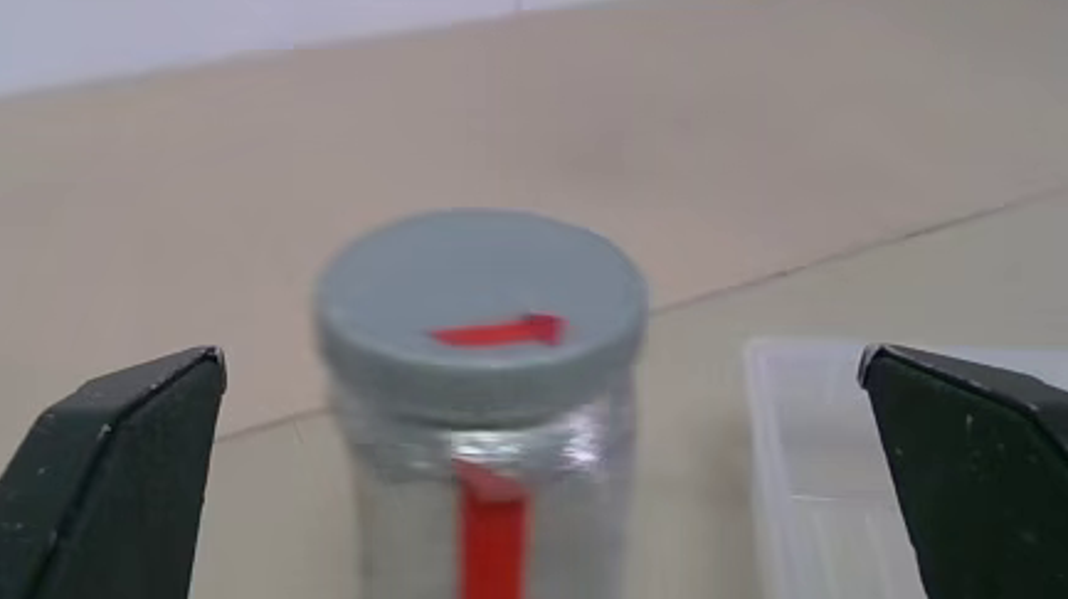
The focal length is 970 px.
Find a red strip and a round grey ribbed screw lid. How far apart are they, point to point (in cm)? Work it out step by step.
Red strip: pixel (492, 499), depth ≈ 14.4 cm
Round grey ribbed screw lid: pixel (477, 319), depth ≈ 14.2 cm
Offset in the image plane ≈ 2.7 cm
Depth offset = 14.4 - 14.2 = 0.2 cm
Total distance = sqrt(offset in the image plane^2 + depth offset^2) = sqrt(2.7^2 + 0.2^2) = 2.7 cm
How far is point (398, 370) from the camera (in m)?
0.139
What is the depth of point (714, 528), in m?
0.241
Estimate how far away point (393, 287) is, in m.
0.150
